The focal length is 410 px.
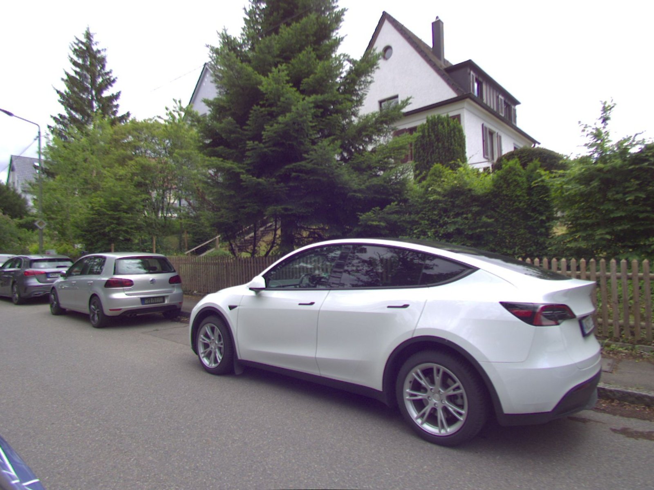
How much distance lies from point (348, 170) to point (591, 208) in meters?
4.61

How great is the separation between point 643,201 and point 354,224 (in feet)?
19.5

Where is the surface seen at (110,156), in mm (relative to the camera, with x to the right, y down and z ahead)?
(-11533, -4571, 21519)

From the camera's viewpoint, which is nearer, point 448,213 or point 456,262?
point 456,262

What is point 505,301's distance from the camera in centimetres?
294

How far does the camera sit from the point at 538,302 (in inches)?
112

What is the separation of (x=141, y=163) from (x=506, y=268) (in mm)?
18435

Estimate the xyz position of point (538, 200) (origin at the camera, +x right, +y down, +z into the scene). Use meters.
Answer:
(3.87, -0.79, 7.54)

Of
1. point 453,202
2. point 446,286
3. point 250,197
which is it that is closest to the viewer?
point 446,286

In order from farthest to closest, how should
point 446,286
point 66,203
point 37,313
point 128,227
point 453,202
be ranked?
point 66,203 → point 128,227 → point 37,313 → point 453,202 → point 446,286

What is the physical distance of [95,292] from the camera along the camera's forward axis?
7856 millimetres

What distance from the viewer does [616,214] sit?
20.8 feet

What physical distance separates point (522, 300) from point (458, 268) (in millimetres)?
506

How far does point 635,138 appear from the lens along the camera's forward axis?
20.9 feet

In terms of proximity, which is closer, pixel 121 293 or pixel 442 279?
pixel 442 279

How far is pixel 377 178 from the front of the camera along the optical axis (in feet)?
30.6

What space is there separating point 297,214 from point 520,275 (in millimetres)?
6463

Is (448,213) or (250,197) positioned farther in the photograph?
(250,197)

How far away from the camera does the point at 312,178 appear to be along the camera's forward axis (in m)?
8.45

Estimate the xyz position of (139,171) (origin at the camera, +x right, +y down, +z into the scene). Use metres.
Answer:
(-8.75, -3.32, 18.88)

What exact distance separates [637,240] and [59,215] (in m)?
28.6

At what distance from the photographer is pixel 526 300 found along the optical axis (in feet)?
9.56

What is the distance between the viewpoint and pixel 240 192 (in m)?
9.15
